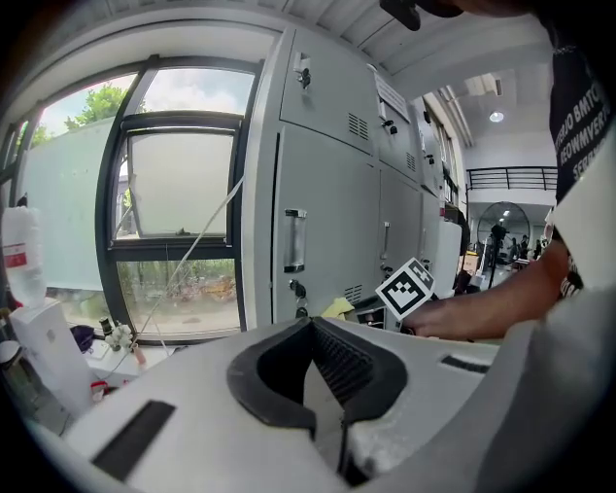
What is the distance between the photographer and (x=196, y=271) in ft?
3.339

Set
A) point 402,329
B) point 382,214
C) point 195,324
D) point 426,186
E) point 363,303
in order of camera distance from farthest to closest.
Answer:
point 195,324 > point 426,186 > point 382,214 > point 363,303 > point 402,329

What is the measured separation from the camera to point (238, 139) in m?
0.788

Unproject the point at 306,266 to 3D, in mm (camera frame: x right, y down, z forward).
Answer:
(-3, 38, 274)

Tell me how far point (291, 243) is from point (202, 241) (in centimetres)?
80.0

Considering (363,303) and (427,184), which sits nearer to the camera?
(363,303)

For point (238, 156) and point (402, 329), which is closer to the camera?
point (402, 329)

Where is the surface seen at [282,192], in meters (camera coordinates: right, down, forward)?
(-0.043, -0.090, 0.232)

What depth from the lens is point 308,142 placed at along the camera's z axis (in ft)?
0.829

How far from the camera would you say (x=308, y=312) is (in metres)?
0.292

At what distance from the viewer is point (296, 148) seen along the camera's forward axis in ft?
0.787

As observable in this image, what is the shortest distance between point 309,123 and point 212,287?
1.316m

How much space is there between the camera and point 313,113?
25.5 centimetres

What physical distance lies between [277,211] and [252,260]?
0.098m

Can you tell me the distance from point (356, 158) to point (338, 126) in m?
0.089

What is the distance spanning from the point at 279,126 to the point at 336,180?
15.7 centimetres

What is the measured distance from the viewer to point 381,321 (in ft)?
0.776

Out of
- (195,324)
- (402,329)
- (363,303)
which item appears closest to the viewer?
(402,329)

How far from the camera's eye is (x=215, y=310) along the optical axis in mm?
1133

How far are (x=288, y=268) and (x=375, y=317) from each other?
18.4cm

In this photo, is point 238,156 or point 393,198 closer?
point 393,198

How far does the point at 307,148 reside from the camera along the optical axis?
252 mm

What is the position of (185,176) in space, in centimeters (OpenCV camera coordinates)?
(-83.5, -47.4, 76.8)
